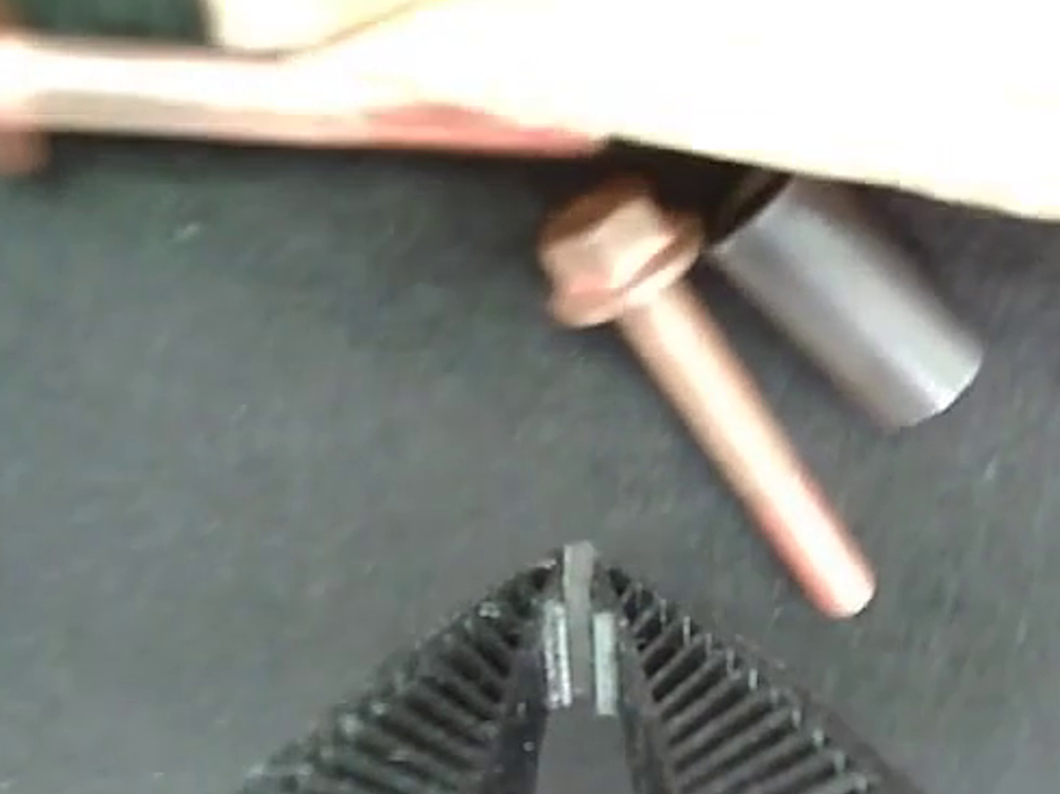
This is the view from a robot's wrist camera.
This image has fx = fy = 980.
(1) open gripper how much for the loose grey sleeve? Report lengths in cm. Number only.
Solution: 1.7
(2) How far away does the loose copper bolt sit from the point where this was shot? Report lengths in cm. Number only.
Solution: 12.7
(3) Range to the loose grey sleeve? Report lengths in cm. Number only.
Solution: 11.8
